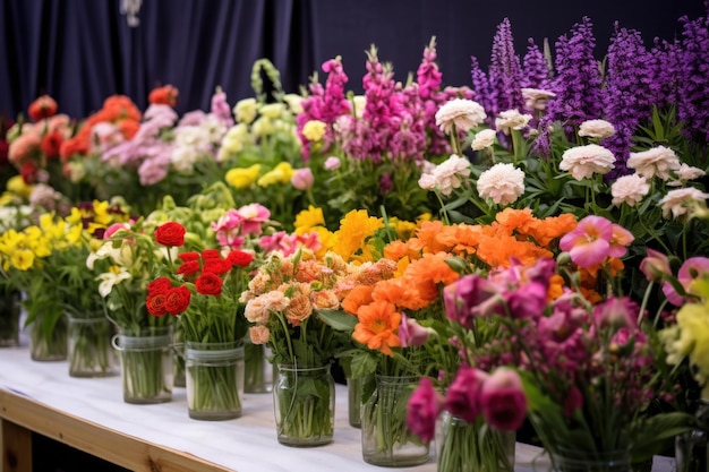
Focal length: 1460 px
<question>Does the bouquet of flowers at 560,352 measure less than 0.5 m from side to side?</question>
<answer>Yes</answer>
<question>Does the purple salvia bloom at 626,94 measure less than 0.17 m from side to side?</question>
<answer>Yes</answer>
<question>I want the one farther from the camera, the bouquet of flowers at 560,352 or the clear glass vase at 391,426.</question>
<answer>the clear glass vase</answer>
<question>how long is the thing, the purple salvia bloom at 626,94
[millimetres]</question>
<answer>About 228 mm, I think.</answer>
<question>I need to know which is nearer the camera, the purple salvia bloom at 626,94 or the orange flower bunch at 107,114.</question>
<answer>It's the purple salvia bloom.</answer>
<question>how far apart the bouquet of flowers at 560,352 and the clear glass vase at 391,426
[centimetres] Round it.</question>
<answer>Just about 49 cm.</answer>
